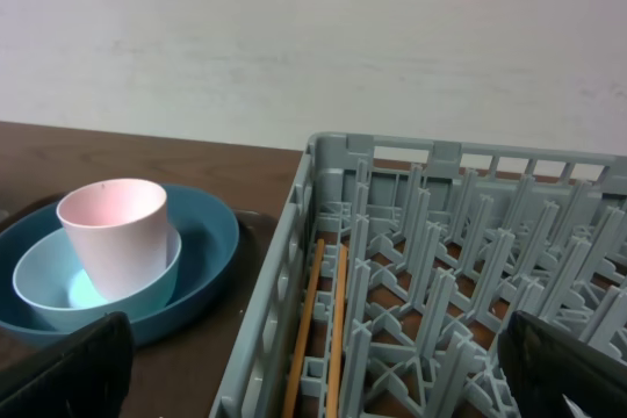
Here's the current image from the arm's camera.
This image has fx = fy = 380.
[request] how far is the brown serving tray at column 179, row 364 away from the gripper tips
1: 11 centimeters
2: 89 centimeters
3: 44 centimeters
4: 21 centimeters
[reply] 4
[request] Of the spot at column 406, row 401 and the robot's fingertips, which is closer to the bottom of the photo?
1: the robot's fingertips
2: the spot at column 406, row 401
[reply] 2
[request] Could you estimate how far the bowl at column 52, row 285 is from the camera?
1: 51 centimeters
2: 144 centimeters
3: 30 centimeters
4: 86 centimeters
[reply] 3
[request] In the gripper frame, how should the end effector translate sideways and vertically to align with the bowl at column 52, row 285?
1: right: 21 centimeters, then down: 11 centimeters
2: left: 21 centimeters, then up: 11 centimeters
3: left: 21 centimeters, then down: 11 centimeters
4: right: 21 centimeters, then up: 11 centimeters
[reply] 3
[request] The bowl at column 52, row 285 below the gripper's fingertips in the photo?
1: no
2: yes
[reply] 1
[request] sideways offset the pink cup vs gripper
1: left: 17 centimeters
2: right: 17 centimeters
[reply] 1
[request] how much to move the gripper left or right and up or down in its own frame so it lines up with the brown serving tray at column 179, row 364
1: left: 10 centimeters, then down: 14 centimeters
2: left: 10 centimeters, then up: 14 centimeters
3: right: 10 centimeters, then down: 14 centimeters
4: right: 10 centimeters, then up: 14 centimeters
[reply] 1
